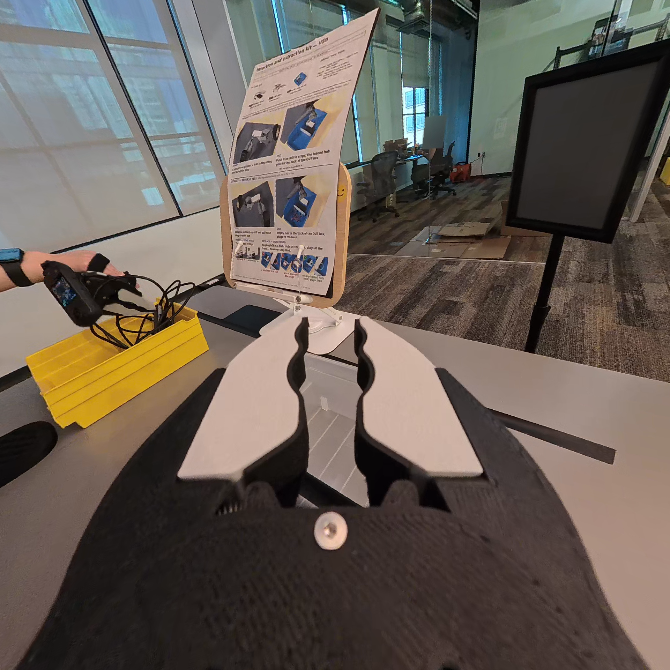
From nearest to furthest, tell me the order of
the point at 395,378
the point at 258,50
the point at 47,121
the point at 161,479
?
the point at 161,479 < the point at 395,378 < the point at 47,121 < the point at 258,50

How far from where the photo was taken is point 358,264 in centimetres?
303.9

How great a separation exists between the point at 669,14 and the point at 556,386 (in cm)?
642.0

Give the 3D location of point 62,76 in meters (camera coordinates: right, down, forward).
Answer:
(-2.089, -1.987, 2.158)

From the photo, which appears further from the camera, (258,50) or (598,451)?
(258,50)

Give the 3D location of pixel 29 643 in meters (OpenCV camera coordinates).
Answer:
(-0.300, 0.303, 0.276)

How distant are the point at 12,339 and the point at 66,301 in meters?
2.624

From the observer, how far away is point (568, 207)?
0.628 metres

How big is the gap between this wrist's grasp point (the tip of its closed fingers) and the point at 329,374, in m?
0.271

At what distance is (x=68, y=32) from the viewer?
2.134 metres

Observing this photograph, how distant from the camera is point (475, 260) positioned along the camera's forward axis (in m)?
2.584

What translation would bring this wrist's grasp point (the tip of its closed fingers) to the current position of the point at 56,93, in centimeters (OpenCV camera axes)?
(-213.4, -184.5, 200.9)

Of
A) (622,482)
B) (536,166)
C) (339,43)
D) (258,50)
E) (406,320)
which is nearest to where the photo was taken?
(622,482)

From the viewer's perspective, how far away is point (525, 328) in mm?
1665

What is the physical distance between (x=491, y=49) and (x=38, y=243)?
681.3cm

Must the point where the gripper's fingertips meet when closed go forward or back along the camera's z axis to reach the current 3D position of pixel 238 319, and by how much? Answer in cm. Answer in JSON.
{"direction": "forward", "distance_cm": 63.5}

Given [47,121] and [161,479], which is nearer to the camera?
[161,479]

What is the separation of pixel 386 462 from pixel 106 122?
357.0 cm

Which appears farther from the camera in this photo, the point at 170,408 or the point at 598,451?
the point at 170,408

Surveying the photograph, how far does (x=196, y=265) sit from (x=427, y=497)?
3.567m

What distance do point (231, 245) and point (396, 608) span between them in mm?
665

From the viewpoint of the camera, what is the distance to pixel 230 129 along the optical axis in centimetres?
315.5

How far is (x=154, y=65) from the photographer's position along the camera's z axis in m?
2.578

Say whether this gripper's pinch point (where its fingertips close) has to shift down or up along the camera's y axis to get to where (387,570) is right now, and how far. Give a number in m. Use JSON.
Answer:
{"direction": "down", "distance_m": 0.045}

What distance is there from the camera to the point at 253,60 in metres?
2.878

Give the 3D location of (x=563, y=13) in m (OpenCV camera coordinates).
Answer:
(3.306, -4.660, 4.069)

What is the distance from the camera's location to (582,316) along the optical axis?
1.665m
